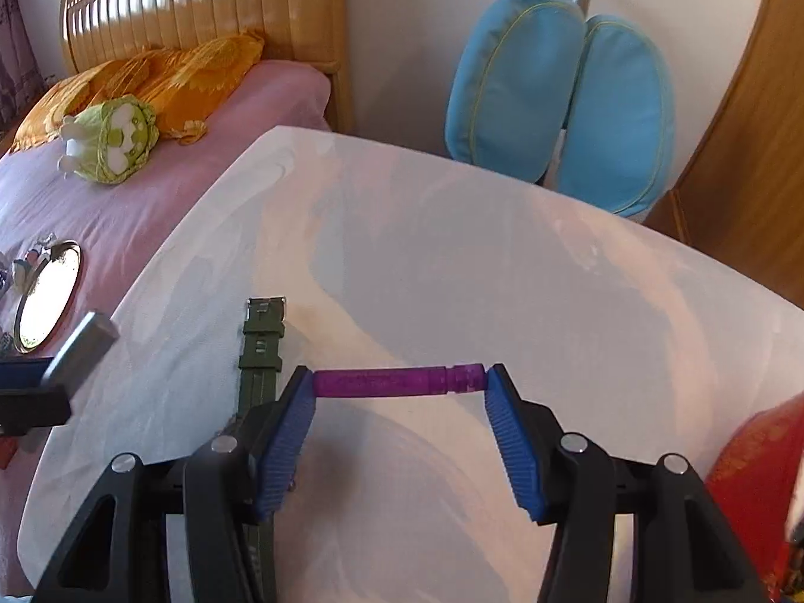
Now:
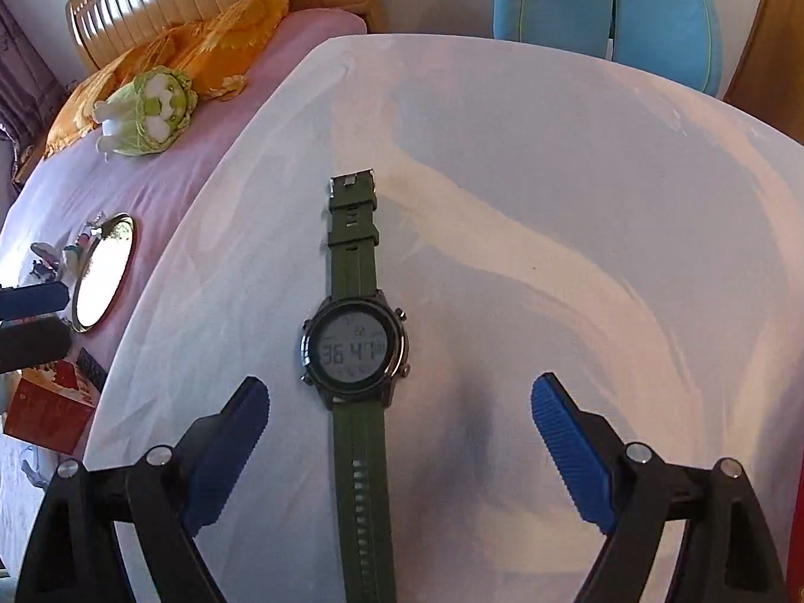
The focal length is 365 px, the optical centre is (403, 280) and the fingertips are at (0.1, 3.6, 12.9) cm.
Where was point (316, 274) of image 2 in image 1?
[227, 389]
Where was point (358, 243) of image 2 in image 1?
[263, 370]
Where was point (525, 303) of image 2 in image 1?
[398, 442]
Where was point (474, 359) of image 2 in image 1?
[347, 486]
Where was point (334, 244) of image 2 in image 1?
[244, 368]
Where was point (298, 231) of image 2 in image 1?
[216, 345]
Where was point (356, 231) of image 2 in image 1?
[262, 359]
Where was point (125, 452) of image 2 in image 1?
[64, 504]
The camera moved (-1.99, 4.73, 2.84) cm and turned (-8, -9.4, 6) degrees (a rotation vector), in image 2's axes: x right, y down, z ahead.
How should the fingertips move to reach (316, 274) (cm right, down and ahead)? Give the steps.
In image 1: (227, 389)
Lens distortion: too large to triangulate
Estimated depth ≈ 18.1 cm
Right of the camera = (x - centre x) · depth / focal length = (316 - 403) · 18.1 / 365 = -4.3 cm
Down from the camera = (y - centre y) · depth / focal length = (274 - 280) · 18.1 / 365 = -0.3 cm
From the fingertips = (right, down, depth) - fingertips = (-4.3, -0.3, 18.1) - (0.1, 3.6, 12.9) = (-4.4, -3.9, 5.2) cm
Between the fingers? no
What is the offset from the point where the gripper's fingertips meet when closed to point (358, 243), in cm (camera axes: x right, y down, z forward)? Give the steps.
In image 1: (263, 370)
Lens distortion: too large to triangulate
Estimated depth ≈ 17.6 cm
Right of the camera = (x - centre x) · depth / focal length = (358 - 403) · 17.6 / 365 = -2.2 cm
Down from the camera = (y - centre y) · depth / focal length = (243 - 280) · 17.6 / 365 = -1.8 cm
From the fingertips = (right, down, depth) - fingertips = (-2.2, -1.8, 17.6) - (0.1, 3.6, 12.9) = (-2.3, -5.4, 4.7) cm
Between the fingers? no
